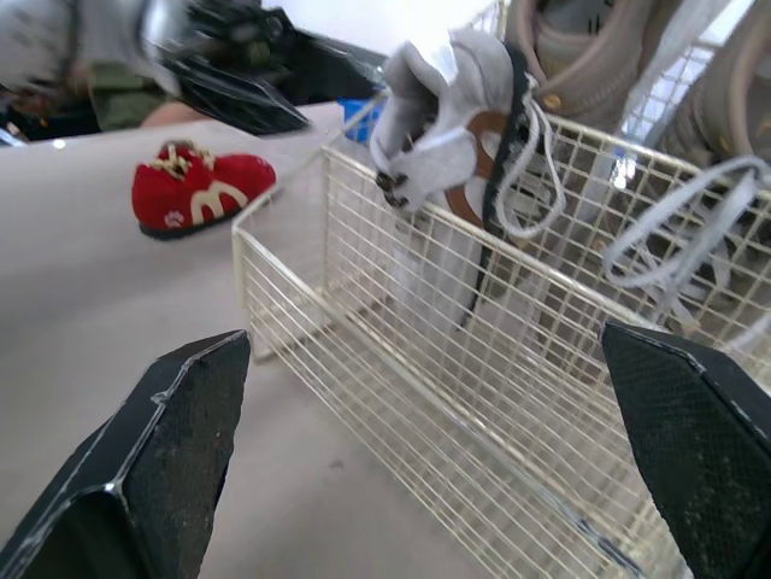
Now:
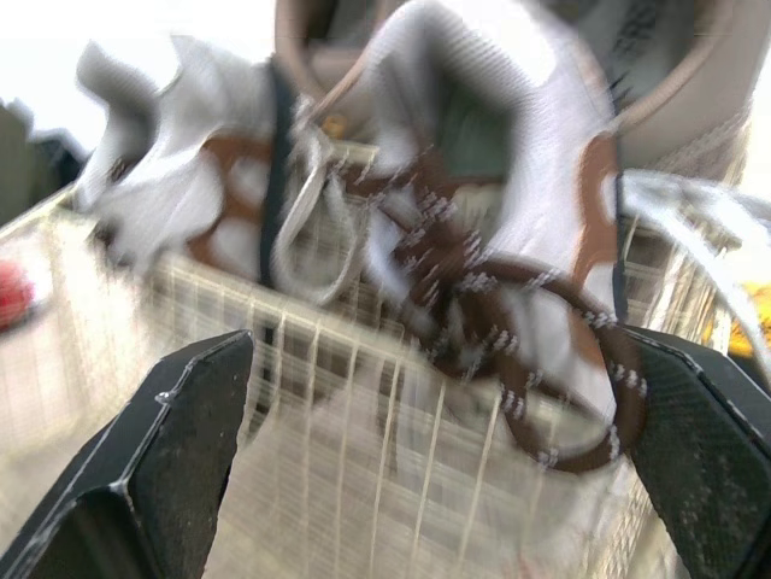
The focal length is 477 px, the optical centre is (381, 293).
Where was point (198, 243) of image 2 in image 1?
[451, 194]
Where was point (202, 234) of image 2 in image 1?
[455, 188]
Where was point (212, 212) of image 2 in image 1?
[465, 174]
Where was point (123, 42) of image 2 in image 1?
[429, 46]
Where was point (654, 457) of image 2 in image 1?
on the gripper
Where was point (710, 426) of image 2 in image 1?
on the gripper
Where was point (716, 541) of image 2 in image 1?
on the gripper
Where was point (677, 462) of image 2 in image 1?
on the gripper
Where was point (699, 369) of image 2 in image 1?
on the gripper
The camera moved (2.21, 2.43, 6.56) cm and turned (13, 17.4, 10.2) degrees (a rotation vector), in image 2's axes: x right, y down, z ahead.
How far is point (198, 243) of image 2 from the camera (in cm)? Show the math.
In image 1: (451, 194)
Lens distortion: small
With the camera's turn undone = (451, 194) rotated by (-13, -17.4, -10.2) degrees = (296, 306)
Shift in x = 296 − 198 = 98 px
Pixels from centre = 296 − 381 = -85 px
Depth = (focal length × move right − pixels from centre × move ahead) ÷ shift = (477 × 2.21 − (-85) × 6.56) ÷ 98 = (1054.17 − (-557.6)) ÷ 98 = 1611.77 ÷ 98 = 16.4 cm
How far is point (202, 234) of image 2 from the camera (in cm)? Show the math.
In image 1: (455, 188)
Lens distortion: small
With the camera's turn undone = (455, 188) rotated by (-13, -17.4, -10.2) degrees = (299, 300)
Shift in x = 299 − 202 = 97 px
Pixels from centre = 299 − 381 = -82 px
Depth = (focal length × move right − pixels from centre × move ahead) ÷ shift = (477 × 2.21 − (-82) × 6.56) ÷ 97 = (1054.17 − (-537.92)) ÷ 97 = 1592.09 ÷ 97 = 16.4 cm
